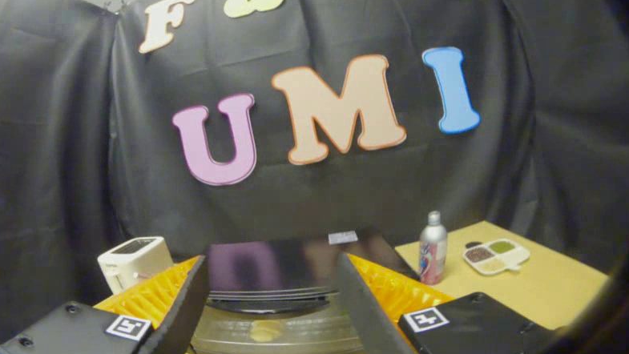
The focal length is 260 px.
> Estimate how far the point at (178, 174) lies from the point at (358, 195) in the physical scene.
approx. 23.0 in
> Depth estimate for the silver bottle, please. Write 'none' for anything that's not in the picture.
approx. 19.0 in
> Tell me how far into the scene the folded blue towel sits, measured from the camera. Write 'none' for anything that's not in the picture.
none
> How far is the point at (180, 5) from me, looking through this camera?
approx. 28.9 in
